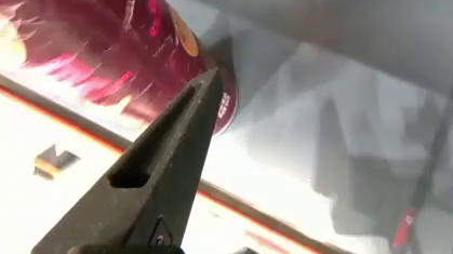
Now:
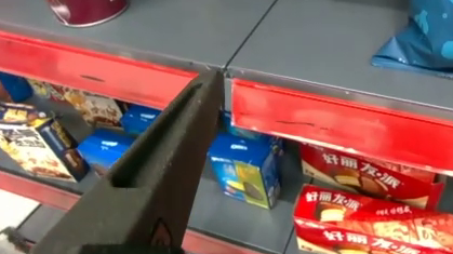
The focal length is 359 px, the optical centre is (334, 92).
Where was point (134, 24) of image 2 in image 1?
[256, 140]
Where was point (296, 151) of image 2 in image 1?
hidden
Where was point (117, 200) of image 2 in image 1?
on the gripper
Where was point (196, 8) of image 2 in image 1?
[331, 111]
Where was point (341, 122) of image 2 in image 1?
out of view
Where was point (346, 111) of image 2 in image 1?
out of view
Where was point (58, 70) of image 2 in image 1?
hidden
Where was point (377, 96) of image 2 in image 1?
out of view
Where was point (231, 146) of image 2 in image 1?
hidden
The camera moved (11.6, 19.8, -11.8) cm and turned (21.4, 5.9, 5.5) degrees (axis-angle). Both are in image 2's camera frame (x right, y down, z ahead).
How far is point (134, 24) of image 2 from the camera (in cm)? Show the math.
Same point in image 1: (256, 140)
Lens distortion: small
Without the rotation = (256, 140) rotated by (-21.4, -5.9, -5.5) degrees = (215, 306)
Disparity in y = 306 - 24 = 282 px
Pixels from centre = 306 - 92 = 214 px
Depth = (focal length × move down - pixels from centre × move ahead) / disparity = (359 × 19.8 - 214 × (-11.8)) / 282 = (7108.2 - (-2525.2)) / 282 = 9633.4 / 282 = 34.2 cm
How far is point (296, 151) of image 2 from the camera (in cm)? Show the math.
Same point in image 1: hidden, so can't triangulate
Estimated depth ≈ 72.2 cm
